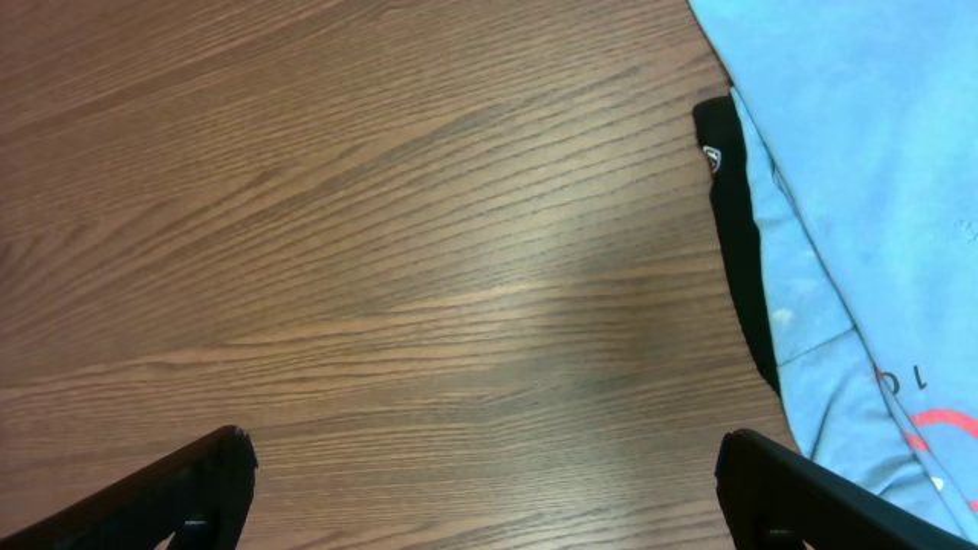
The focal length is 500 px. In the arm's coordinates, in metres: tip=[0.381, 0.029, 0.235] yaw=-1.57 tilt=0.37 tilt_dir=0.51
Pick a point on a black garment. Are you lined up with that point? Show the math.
Black garment: pixel (714, 113)
Spot straight below the gripper: (554, 289)
Error right in the image ~ 0.092 m
Error up in the image ~ 0.109 m
Image right, in the arm's axes = (cos(yaw), sin(yaw)) = (cos(-1.57), sin(-1.57)) = (0.001, -1.000)
Image up, in the arm's axes = (-sin(yaw), cos(yaw)) = (1.000, 0.001)
Move = error right * image right + error up * image up = 0.092 * (0.001, -1.000) + 0.109 * (1.000, 0.001) = (0.109, -0.092) m
Target = tip + move = (0.381, 0.029) + (0.109, -0.092) = (0.490, -0.063) m
Distance to move = sqrt(0.109**2 + (-0.092)**2) = 0.143 m
Lined up (within 0.02 m)? 0.143 >= 0.02, so no
